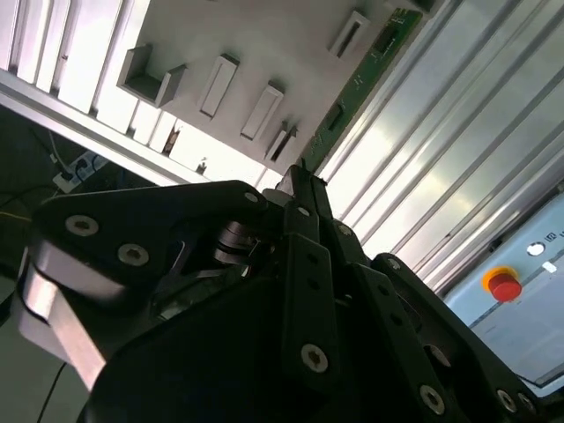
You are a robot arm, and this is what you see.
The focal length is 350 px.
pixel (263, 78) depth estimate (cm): 32
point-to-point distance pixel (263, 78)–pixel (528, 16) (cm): 23
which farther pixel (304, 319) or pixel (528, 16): pixel (528, 16)
